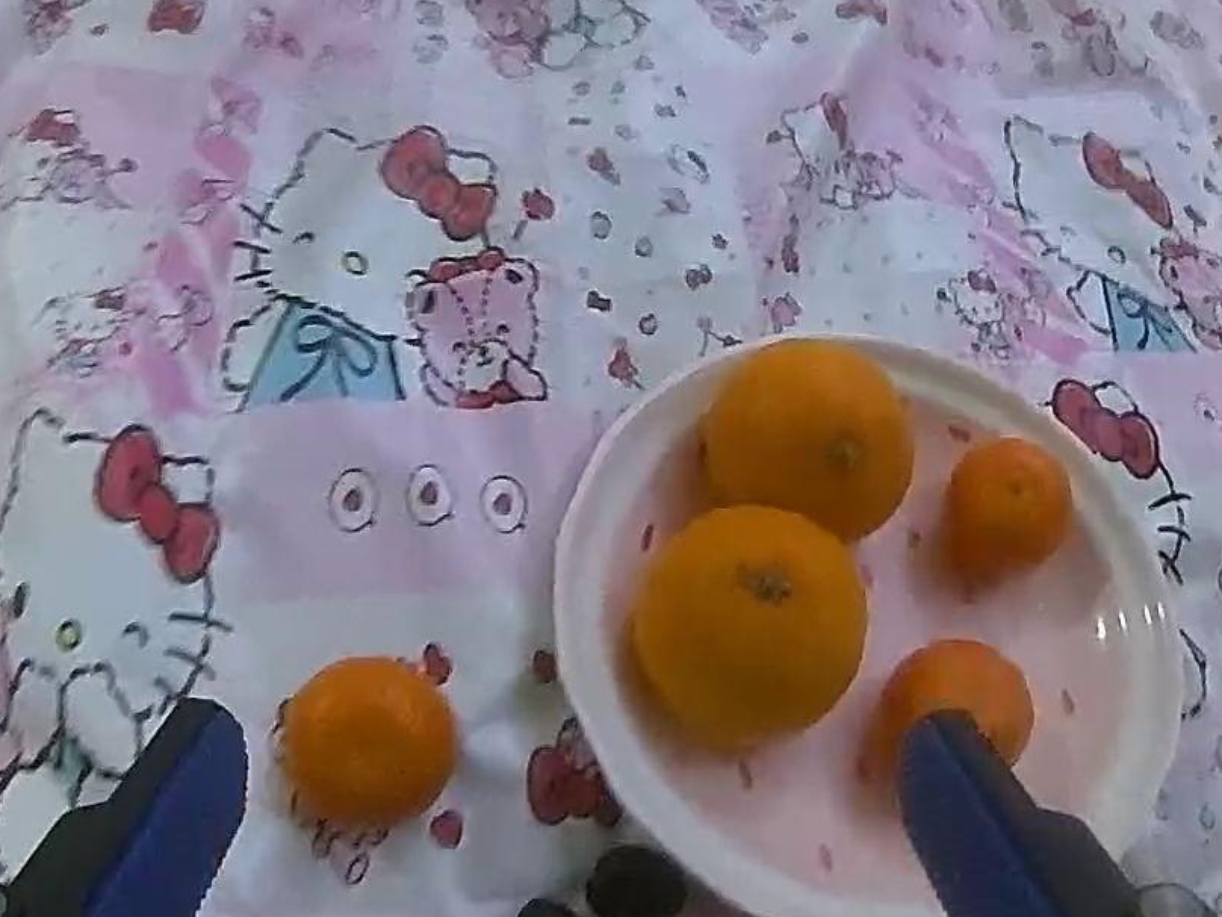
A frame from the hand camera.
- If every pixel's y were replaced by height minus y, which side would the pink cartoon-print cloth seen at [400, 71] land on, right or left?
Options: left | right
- left
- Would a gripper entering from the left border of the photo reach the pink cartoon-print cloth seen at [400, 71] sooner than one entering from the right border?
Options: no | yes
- yes
